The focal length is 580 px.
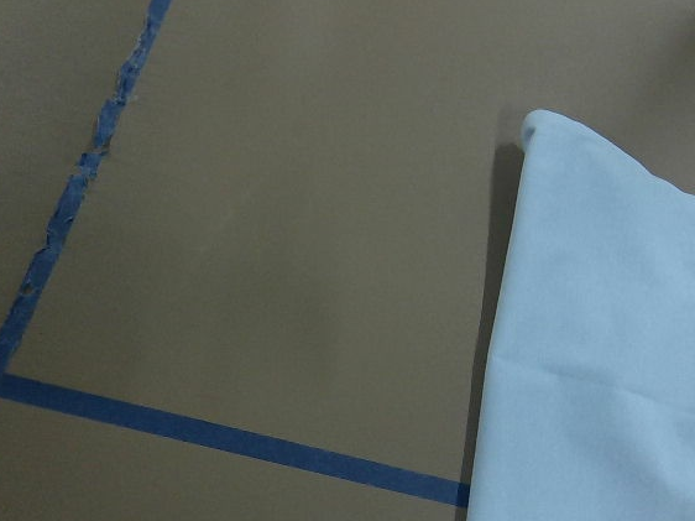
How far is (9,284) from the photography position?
0.26m

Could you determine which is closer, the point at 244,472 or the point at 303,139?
the point at 244,472

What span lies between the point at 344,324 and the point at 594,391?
129 mm

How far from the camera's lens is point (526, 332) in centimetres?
28.8

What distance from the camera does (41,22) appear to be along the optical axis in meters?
0.31

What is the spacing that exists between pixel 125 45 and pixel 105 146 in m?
0.06

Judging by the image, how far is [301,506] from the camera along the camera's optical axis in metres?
0.25

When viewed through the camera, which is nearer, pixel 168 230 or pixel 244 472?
pixel 244 472

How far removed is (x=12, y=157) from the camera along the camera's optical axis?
0.917 feet

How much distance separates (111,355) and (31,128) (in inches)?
4.83

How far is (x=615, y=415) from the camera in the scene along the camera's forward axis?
0.925 feet

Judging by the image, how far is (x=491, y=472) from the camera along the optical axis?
10.25 inches

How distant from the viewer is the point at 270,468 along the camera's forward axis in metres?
0.25

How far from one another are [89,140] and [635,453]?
30.9 centimetres

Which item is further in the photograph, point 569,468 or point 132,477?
point 569,468

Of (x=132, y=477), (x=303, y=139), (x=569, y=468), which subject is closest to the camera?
(x=132, y=477)

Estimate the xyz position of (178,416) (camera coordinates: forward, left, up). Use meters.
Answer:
(0.252, 0.073, -0.068)

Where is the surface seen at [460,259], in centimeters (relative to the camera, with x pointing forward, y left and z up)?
(29.9, -5.9, 0.1)

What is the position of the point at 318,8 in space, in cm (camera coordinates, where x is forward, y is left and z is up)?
(33.8, 1.7, 14.8)

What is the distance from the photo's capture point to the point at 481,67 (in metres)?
0.34

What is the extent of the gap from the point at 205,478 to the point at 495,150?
8.88 inches

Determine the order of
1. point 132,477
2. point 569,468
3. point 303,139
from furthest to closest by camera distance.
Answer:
point 303,139 > point 569,468 > point 132,477

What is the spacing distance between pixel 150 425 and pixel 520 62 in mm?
288
